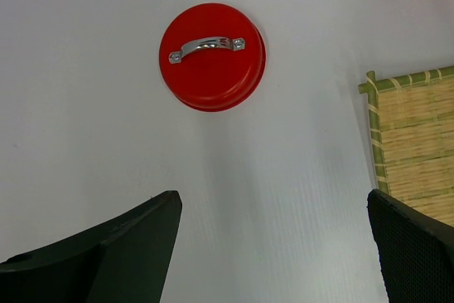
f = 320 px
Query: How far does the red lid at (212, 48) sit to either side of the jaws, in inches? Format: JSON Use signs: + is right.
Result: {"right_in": -2.3}
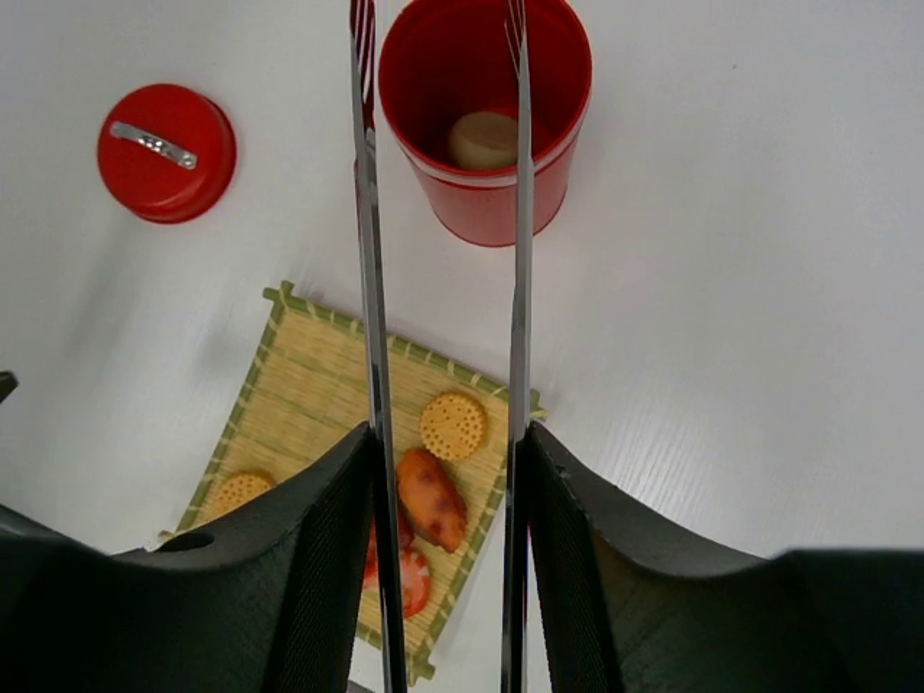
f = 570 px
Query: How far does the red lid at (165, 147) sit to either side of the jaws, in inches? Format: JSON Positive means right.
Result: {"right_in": -8.5}
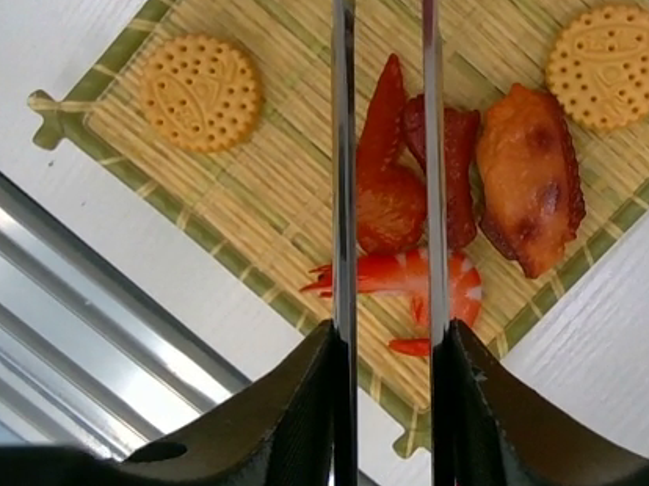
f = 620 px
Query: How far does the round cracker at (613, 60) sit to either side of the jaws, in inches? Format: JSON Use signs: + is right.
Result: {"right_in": 3.3}
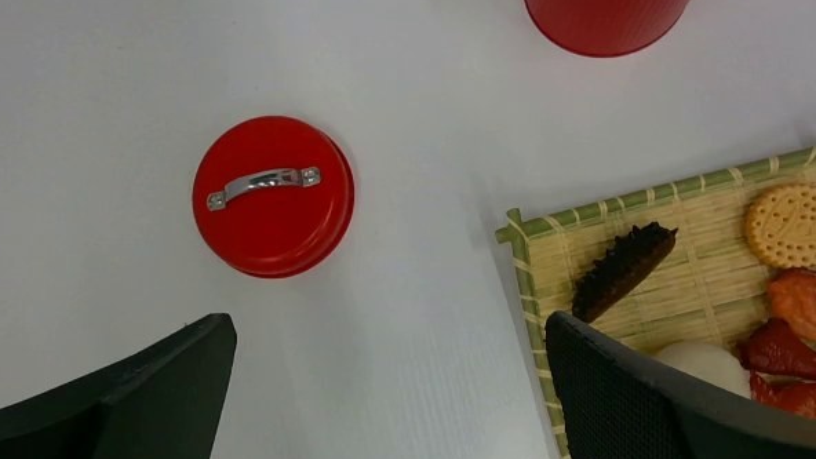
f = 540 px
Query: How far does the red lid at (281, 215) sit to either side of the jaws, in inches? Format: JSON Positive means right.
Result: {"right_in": -2.6}
